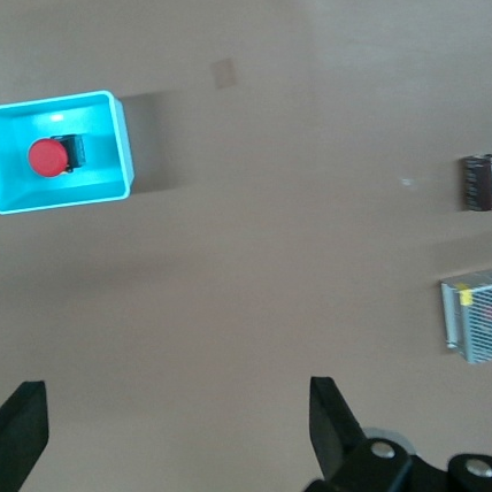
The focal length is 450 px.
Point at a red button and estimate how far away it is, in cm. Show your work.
Location: (48, 155)
Opposite edges: (28, 158), (68, 158)
Span in pixels = 68 - 28 = 40 px
True span ≈ 4.0 cm
Depth = focal length · true span / span in pixels = 450 · 4.0 / 40 = 45.0 cm
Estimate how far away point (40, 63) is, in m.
0.492
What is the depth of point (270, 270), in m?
0.550
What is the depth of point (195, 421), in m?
0.606
